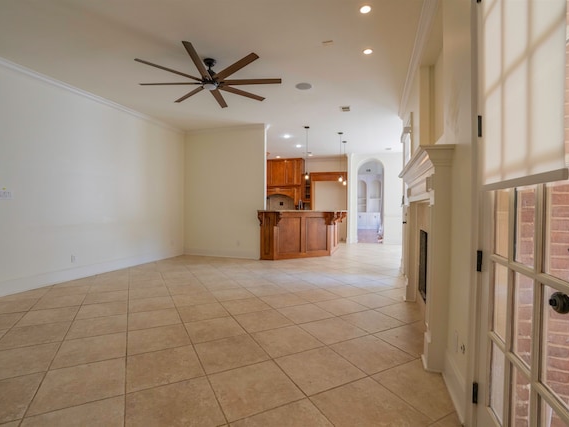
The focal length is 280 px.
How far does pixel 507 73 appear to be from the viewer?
1.17 m

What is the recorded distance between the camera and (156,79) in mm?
4030

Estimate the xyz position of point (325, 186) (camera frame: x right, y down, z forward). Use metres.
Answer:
(1.50, -1.00, 10.42)

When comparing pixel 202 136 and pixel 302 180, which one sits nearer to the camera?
pixel 202 136

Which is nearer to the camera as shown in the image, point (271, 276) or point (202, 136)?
point (271, 276)

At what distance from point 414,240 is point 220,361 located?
105 inches

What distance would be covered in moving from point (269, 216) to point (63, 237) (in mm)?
3660

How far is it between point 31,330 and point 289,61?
398cm

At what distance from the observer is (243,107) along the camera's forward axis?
205 inches

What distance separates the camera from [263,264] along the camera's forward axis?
5.78 metres

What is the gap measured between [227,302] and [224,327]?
0.73 metres

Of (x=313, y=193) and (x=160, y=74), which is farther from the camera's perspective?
(x=313, y=193)

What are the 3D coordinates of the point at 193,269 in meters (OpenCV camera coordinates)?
(-1.71, 1.05, 5.22)

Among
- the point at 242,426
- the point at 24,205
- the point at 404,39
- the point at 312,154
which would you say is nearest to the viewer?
the point at 242,426

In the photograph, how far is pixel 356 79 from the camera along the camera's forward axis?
13.3ft

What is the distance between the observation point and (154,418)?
1502 millimetres

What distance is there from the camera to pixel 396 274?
503 cm

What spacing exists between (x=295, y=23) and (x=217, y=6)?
0.77 meters

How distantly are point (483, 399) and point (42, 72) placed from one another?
5.71m

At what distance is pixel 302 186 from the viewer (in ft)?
32.6

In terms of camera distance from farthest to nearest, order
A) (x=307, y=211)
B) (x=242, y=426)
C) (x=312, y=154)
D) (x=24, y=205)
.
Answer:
1. (x=312, y=154)
2. (x=307, y=211)
3. (x=24, y=205)
4. (x=242, y=426)

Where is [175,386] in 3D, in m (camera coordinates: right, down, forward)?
(-0.70, 1.11, 1.78)

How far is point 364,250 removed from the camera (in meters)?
7.96
